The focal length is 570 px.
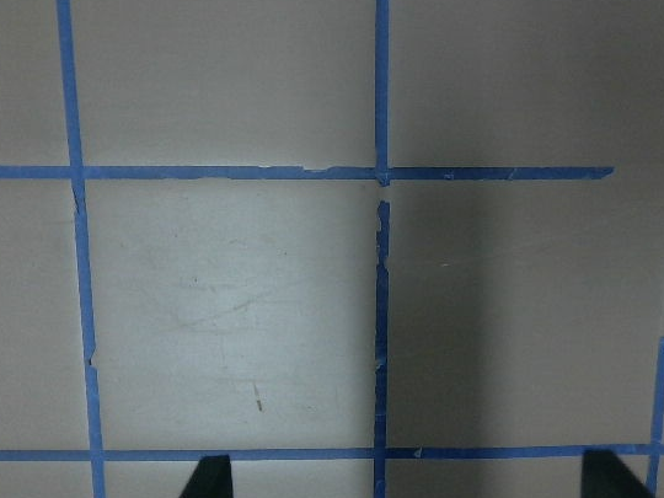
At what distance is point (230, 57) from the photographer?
0.44m

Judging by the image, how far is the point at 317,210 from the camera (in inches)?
18.06

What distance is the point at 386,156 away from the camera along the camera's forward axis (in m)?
0.45

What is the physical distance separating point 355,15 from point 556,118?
17.5 cm

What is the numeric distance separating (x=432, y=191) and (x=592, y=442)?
0.26 metres

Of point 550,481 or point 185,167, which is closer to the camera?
point 185,167

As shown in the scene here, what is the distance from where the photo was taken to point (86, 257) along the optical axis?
468 mm

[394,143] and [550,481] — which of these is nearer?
[394,143]

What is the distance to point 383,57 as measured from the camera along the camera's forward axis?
44.0cm

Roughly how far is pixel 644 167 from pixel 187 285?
0.38m

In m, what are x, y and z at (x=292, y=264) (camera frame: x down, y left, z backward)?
(0.013, 0.032, -0.466)

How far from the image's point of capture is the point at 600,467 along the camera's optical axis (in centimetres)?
13.0

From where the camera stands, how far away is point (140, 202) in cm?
46.1

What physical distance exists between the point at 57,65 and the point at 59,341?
219mm

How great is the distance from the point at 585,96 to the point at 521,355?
0.709 ft

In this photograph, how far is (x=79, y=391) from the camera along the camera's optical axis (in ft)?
1.59

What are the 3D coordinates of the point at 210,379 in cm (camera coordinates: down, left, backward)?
(10.9, 10.1, -48.1)

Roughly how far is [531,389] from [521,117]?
22.6cm

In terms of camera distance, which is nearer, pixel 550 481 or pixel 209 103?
pixel 209 103

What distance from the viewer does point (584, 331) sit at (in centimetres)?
46.8

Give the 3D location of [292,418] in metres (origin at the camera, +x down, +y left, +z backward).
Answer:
(0.145, 0.034, -0.485)
